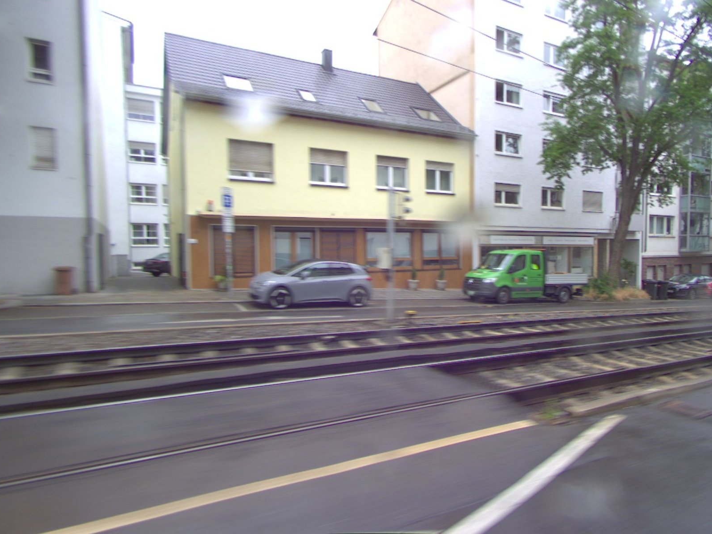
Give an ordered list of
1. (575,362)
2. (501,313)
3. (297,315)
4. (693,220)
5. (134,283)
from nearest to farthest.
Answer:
(575,362) < (297,315) < (501,313) < (134,283) < (693,220)

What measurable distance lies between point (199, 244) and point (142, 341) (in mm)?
10351

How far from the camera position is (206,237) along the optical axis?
684 inches

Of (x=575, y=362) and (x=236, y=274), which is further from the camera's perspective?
(x=236, y=274)

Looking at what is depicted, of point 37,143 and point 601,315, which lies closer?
point 601,315

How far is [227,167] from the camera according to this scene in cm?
1798

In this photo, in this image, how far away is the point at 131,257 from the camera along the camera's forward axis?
123 ft

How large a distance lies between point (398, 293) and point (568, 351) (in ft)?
35.8

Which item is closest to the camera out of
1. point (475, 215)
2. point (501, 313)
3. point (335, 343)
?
point (335, 343)

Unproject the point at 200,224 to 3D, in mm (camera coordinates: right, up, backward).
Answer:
(-5938, 1557, -17205)

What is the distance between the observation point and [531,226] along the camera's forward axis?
24842 millimetres

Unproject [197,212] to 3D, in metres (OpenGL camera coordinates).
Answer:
(-6.02, 2.01, -17.14)

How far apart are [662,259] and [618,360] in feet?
99.2

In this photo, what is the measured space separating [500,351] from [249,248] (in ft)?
43.2

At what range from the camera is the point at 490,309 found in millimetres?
12761

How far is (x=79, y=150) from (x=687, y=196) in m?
40.3

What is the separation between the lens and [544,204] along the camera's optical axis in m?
25.2

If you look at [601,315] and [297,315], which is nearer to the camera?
[297,315]

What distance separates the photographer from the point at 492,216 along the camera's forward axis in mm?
23407

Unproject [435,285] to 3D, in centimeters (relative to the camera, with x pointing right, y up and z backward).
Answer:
(402, -90, -2186)

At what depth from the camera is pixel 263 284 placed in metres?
13.9

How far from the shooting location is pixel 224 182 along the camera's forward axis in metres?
17.7

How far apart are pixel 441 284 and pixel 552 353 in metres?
14.3
